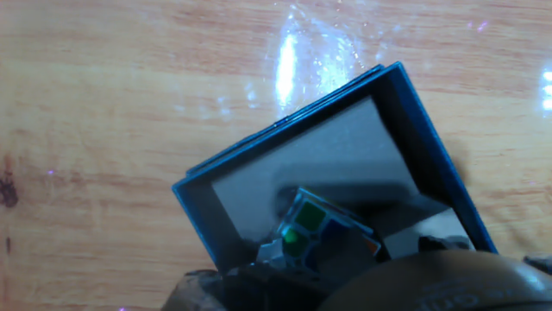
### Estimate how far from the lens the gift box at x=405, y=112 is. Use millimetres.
It's about 243 mm away.

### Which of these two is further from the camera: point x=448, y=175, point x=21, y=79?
Point x=21, y=79 is deeper.

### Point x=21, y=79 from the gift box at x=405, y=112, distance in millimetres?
About 286 mm apart.

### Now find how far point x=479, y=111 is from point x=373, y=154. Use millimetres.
They're about 83 mm apart.

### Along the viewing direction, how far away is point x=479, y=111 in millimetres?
Depth: 288 mm.

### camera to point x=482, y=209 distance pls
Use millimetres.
The camera is 293 mm from point x=482, y=209.

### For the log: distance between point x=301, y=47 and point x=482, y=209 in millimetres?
Just about 181 mm.

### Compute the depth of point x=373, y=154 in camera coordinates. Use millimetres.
Estimated at 290 mm.

